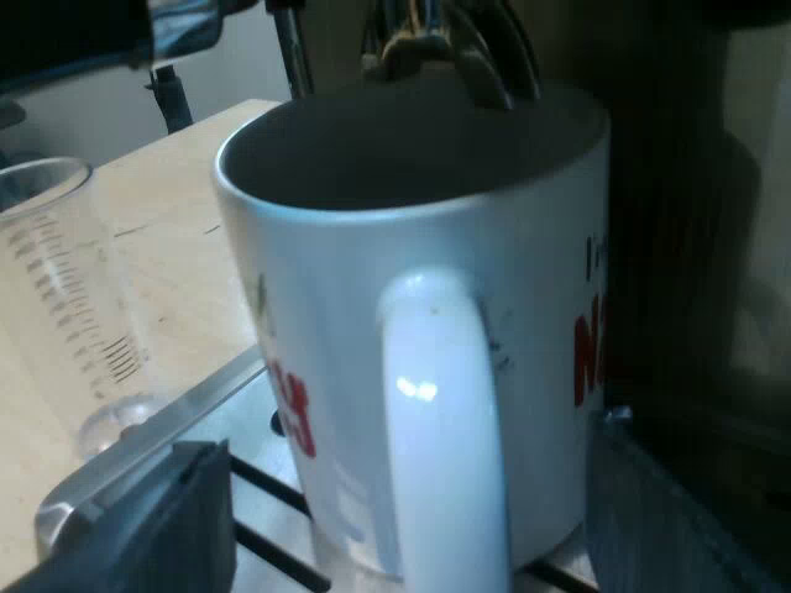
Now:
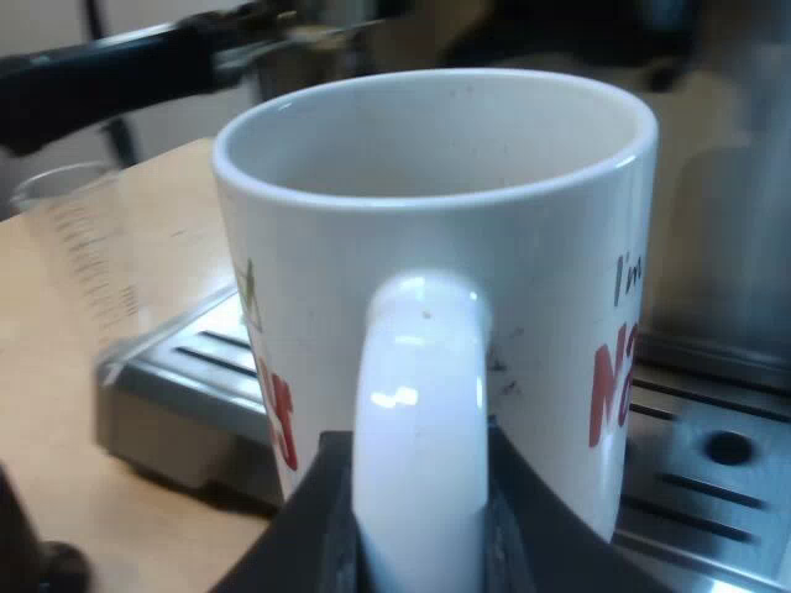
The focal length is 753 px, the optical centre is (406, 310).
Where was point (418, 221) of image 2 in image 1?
moved
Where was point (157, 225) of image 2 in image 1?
[199, 211]
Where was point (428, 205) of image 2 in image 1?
moved
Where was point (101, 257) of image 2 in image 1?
[84, 294]
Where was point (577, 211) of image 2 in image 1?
moved
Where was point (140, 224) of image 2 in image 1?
[178, 208]
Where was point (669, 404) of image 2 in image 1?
out of view
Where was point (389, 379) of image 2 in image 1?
moved
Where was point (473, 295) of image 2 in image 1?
moved
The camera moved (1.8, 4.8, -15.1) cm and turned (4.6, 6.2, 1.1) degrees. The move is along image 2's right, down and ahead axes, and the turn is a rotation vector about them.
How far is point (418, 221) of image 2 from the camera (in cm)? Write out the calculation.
In image 1: it moved, so can't triangulate
Depth by eye ≈ 12.0 cm
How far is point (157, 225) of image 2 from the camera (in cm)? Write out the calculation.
In image 1: (199, 211)
Lens distortion: small
Corrected for the turn = (199, 211) rotated by (-4.6, -6.2, -1.1) degrees = (109, 274)
Shift in y = 274 − 225 = 49 px
Pixels from centre = 274 − 310 = -36 px
Depth = (focal length × move down − pixels from centre × move ahead) ÷ shift = (753 × 4.8 − (-36) × (-15.1)) ÷ 49 = (3614.4 − 543.6) ÷ 49 = 3070.8 ÷ 49 = 62.7 cm
